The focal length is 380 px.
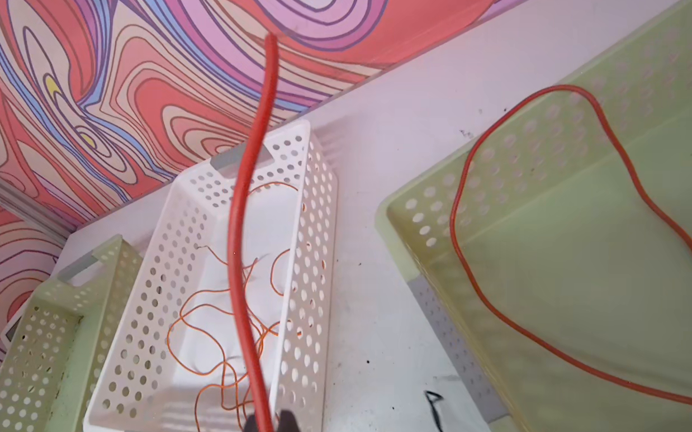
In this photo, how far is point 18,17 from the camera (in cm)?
46.0

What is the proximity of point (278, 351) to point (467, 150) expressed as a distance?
0.597ft

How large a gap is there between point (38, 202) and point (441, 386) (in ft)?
2.89

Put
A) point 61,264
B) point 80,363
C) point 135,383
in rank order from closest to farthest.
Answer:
point 135,383 < point 80,363 < point 61,264

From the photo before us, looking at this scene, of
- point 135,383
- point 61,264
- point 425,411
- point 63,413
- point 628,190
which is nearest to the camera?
point 425,411

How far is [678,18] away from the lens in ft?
0.91

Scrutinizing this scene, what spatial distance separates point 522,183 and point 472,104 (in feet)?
0.45

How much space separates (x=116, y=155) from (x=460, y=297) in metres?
0.64

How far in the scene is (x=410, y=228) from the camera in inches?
11.90

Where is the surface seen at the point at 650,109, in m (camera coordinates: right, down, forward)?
(0.204, -0.069, 0.313)

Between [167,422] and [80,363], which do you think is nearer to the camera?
[167,422]

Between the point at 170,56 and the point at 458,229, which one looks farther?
the point at 170,56

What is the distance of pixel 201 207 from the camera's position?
48.5cm

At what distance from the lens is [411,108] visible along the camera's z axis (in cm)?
46.1

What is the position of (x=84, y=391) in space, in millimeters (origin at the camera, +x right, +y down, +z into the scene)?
(-254, 161, 320)

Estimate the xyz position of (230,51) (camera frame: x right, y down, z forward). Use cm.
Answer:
(-17.0, -22.4, 52.4)

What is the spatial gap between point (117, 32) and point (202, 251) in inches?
12.92

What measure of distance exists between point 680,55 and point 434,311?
22.6 centimetres

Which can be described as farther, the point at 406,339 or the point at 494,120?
the point at 494,120

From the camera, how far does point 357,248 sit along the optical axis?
14.96 inches

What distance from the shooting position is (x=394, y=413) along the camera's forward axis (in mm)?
287

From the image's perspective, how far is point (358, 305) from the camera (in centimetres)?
34.4

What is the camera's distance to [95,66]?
522 mm
